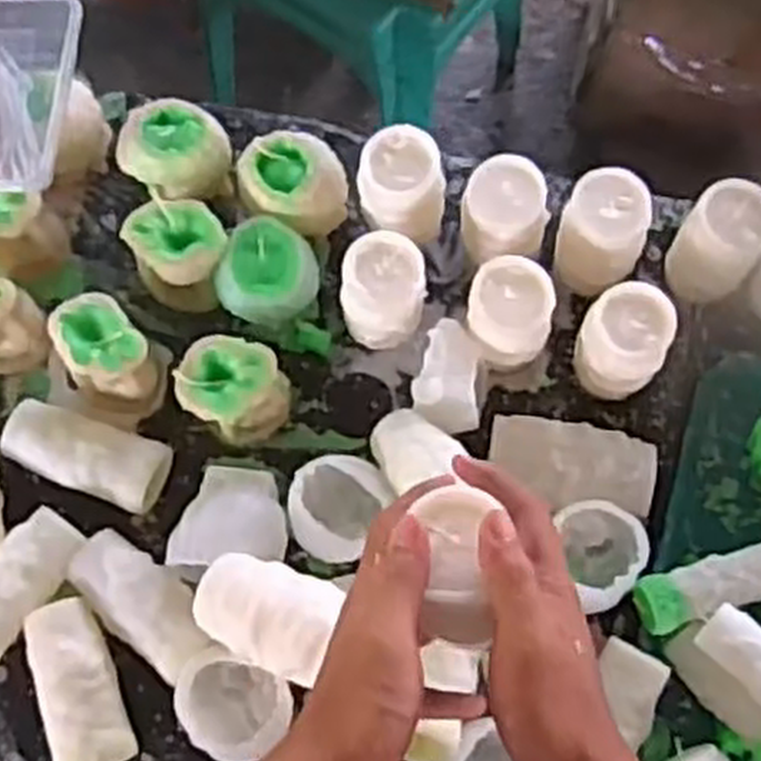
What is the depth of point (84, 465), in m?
0.754
